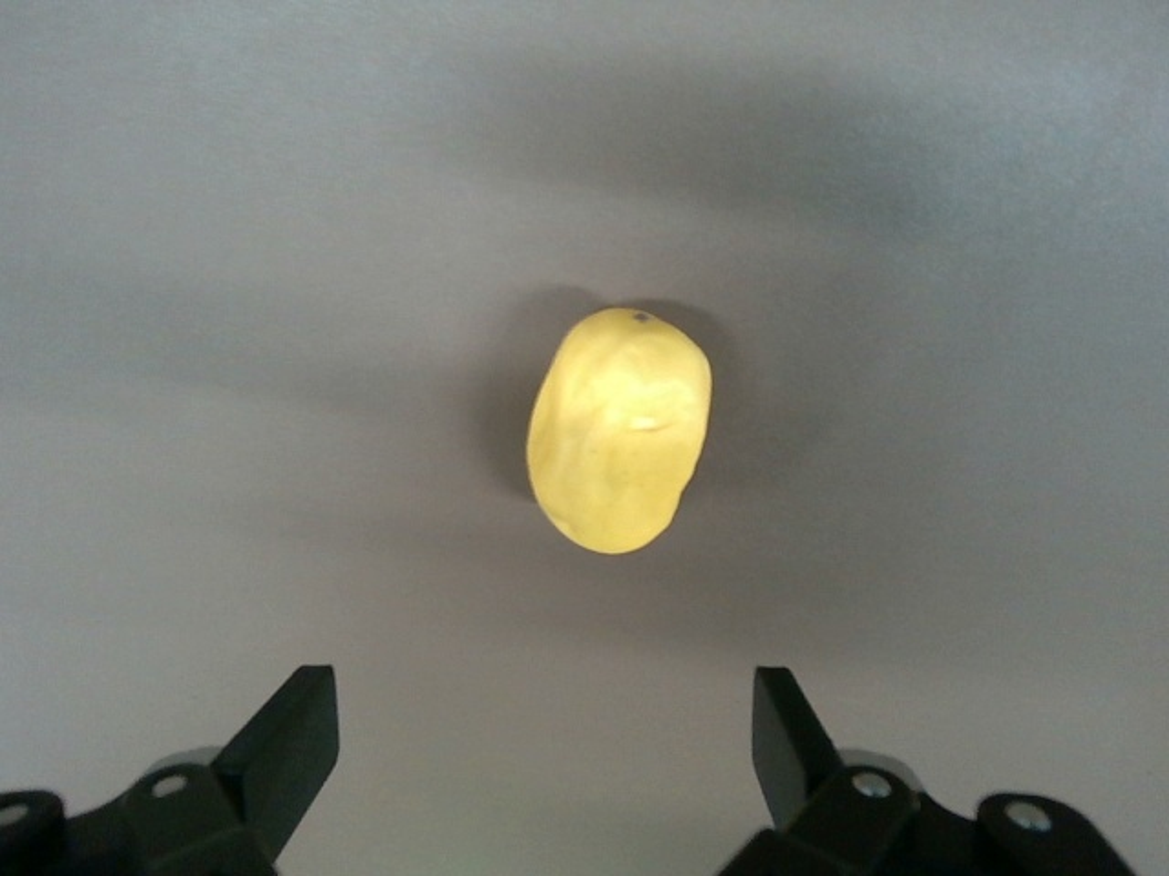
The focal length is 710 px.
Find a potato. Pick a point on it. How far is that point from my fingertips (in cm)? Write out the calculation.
Where the fingertips would meet: pixel (545, 713), depth: about 16.4 cm
Potato: pixel (623, 402), depth: about 20.2 cm
Forward = object depth - fingertip depth = 20.2 - 16.4 = 3.8 cm
Right of the fingertips: about 2.0 cm
Down from the fingertips: about -7.5 cm
Distance = sqrt(forward^2 + right^2 + down^2) = sqrt(3.8^2 + 2.0^2 + (-7.5)^2) = 8.6 cm
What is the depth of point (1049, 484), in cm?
28.2
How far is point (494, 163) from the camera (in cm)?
22.5
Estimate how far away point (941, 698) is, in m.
0.334
